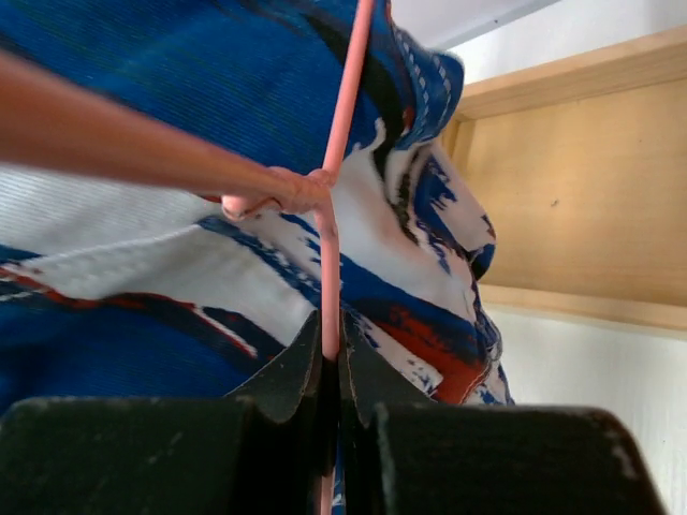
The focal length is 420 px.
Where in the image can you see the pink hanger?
(335,129)

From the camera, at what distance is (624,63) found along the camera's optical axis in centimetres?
35.3

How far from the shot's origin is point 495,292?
36.6 cm

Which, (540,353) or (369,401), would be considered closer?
(369,401)

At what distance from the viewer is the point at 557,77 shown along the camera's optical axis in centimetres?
39.0

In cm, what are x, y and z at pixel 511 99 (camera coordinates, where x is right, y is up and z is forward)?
(17.7, 17.1, 44.0)

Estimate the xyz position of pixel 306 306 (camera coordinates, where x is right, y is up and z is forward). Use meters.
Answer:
(-0.013, -0.016, 0.146)

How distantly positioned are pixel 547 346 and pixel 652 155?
0.18 metres

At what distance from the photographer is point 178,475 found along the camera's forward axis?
0.03 m

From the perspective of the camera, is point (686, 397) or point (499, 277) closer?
point (686, 397)

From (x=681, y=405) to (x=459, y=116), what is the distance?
351 mm

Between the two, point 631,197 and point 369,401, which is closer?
point 369,401

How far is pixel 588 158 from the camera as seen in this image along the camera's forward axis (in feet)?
1.27

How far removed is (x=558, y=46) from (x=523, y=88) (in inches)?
3.40

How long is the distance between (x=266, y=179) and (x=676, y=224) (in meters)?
0.37

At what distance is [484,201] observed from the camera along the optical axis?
45.3 centimetres

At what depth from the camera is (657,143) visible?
13.81 inches

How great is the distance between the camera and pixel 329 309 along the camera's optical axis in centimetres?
11.5
